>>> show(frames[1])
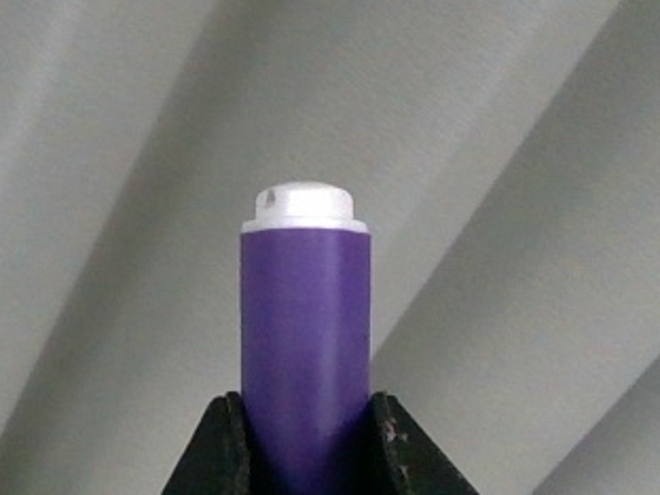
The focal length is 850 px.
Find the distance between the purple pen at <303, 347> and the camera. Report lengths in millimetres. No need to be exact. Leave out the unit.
90
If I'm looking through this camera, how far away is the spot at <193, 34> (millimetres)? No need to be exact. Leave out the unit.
287
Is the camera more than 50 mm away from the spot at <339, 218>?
Yes
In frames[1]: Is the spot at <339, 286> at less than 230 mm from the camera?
Yes
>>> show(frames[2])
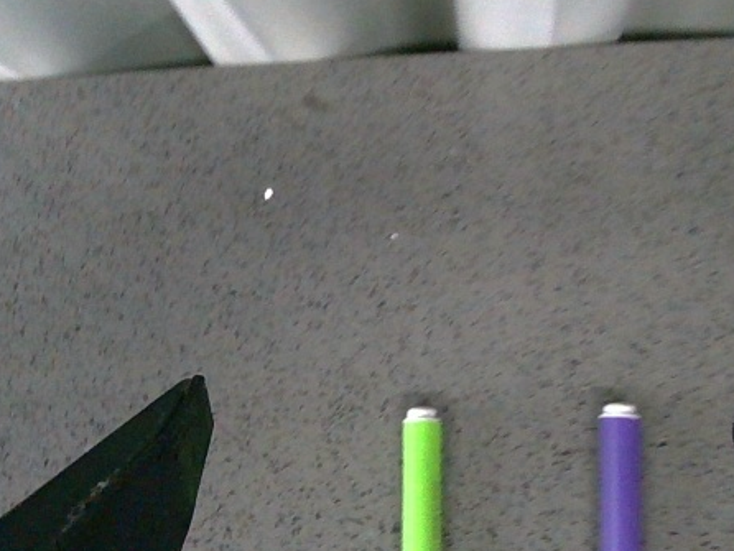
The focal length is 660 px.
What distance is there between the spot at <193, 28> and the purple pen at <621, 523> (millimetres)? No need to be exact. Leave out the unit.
308
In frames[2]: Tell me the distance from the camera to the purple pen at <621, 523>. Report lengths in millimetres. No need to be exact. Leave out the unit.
241
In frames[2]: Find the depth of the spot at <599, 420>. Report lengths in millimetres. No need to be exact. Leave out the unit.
258
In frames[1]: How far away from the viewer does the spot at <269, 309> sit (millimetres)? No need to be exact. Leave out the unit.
92
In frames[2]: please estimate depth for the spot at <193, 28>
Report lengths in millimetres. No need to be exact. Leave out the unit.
346
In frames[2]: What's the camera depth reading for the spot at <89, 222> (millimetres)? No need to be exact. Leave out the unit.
345
